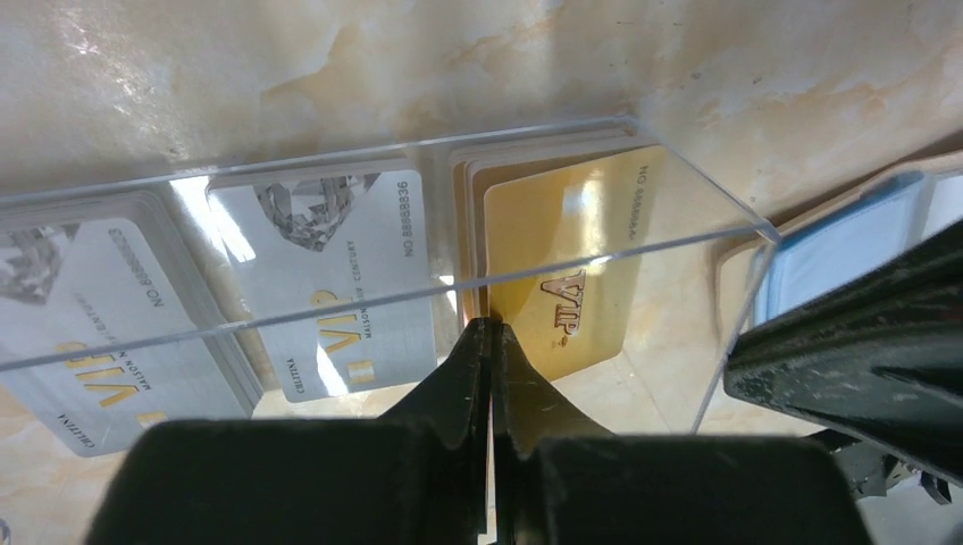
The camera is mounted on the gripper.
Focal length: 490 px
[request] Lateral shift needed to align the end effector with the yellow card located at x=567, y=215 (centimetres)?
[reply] right 2.2 cm
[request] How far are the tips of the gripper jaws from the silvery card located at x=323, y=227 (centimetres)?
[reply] approx. 5.8 cm
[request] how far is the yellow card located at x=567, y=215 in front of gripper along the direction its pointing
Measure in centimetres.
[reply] approx. 1.9 cm
